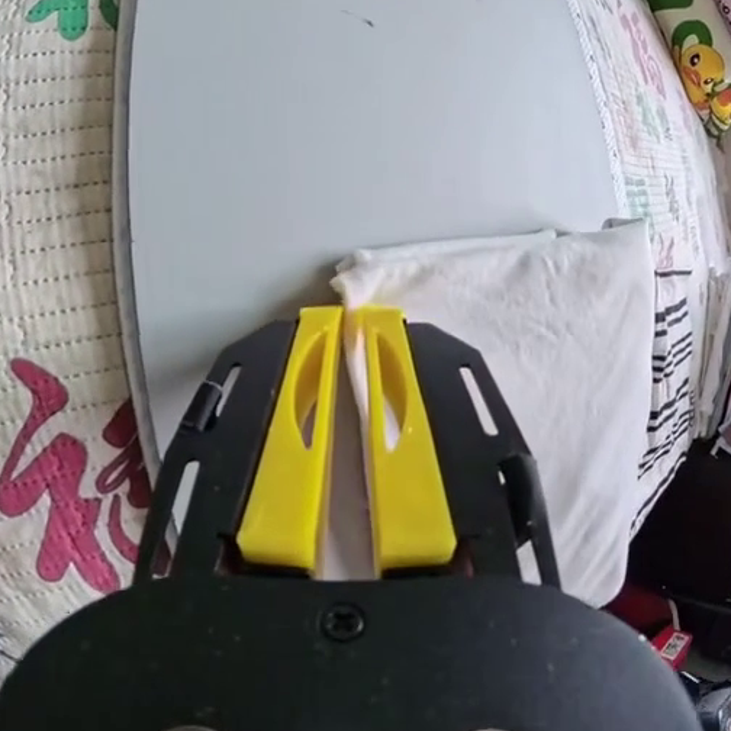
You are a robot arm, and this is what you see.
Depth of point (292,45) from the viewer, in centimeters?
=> 14
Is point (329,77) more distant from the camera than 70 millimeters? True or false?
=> True.
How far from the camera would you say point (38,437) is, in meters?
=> 0.12
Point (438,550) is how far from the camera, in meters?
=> 0.07
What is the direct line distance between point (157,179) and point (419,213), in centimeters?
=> 12
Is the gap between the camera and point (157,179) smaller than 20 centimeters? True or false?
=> True.
